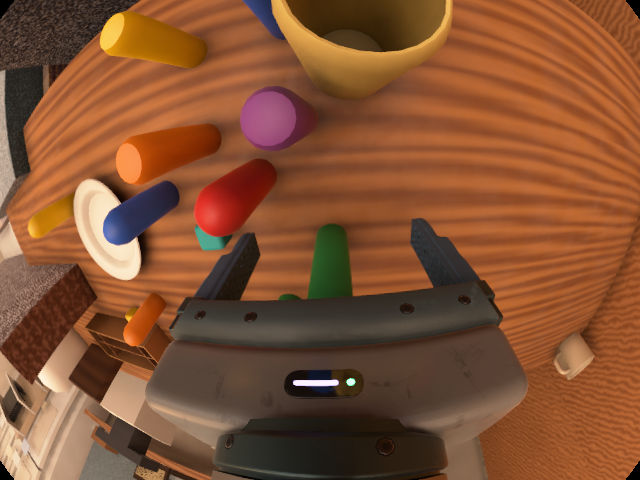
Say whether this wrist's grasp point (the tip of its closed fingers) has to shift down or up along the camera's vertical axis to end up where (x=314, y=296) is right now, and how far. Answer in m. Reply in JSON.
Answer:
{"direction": "down", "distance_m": 0.033}

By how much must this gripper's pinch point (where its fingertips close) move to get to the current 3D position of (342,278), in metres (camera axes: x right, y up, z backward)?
(0.004, -0.024, 0.027)

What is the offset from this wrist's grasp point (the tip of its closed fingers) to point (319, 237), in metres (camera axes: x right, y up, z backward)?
(-0.010, 0.000, -0.023)

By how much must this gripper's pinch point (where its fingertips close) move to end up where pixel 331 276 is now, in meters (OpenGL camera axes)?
(-0.003, -0.023, 0.028)

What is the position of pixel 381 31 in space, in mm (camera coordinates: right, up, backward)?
(39, 131, -102)

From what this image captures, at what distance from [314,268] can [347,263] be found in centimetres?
2.3

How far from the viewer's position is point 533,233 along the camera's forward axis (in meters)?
0.189

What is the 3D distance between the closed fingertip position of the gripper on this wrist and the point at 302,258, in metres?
0.064

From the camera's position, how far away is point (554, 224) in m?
0.180

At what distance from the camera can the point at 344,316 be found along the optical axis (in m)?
0.069

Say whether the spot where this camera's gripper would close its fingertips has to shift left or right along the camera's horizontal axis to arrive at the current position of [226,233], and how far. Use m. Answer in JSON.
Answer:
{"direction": "left", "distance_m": 0.057}

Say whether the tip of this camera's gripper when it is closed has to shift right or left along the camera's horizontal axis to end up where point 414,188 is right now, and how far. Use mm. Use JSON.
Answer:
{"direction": "right", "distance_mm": 69}

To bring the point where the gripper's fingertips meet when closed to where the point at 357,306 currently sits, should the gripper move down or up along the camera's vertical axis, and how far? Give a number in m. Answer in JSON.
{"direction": "down", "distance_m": 0.023}

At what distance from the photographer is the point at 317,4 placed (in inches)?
2.95

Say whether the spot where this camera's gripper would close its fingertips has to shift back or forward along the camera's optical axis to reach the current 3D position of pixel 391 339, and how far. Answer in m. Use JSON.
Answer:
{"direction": "back", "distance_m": 0.104}

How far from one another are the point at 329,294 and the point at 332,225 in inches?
3.28

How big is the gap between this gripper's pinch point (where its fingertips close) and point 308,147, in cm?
7.1

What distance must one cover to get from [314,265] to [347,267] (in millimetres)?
22

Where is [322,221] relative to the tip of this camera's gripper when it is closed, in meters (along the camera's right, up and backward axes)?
(-0.007, 0.014, -0.035)

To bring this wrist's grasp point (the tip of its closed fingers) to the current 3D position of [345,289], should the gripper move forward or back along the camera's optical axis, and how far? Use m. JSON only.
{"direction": "back", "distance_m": 0.034}
